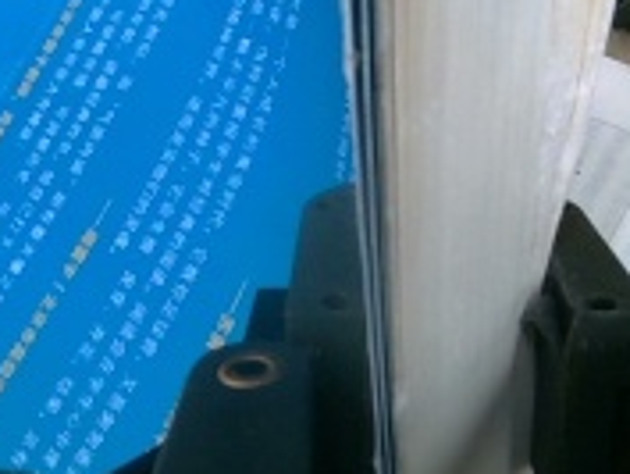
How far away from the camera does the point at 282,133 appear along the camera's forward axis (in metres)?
0.22

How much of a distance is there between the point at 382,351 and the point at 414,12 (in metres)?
0.03

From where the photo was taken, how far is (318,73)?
0.738ft

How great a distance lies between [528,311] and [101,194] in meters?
0.16

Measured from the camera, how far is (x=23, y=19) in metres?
0.23

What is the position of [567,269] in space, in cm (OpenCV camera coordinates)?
(2.9, 0.4, 8.8)

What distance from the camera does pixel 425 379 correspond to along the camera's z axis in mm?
80

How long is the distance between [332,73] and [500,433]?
0.15 m

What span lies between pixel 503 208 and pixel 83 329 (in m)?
0.16

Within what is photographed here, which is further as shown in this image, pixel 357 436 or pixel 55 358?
pixel 55 358

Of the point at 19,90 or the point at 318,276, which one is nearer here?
the point at 318,276

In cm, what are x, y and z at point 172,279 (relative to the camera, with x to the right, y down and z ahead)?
(-3.9, 1.2, 21.6)

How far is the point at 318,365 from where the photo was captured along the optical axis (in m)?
0.08

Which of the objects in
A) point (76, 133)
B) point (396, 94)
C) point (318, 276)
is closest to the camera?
point (396, 94)

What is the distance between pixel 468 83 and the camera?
0.07m

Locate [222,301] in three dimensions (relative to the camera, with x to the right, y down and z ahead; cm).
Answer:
(-2.5, 1.7, 21.4)

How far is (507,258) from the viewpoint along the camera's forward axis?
0.08 meters

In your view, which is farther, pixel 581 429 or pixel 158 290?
pixel 158 290

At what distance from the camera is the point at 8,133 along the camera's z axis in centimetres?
22.6

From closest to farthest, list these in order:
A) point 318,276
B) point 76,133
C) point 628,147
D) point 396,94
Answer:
point 396,94 < point 318,276 < point 628,147 < point 76,133

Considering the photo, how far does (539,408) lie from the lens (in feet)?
0.29

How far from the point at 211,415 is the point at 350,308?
0.02 meters

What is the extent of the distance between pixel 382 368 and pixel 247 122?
154mm
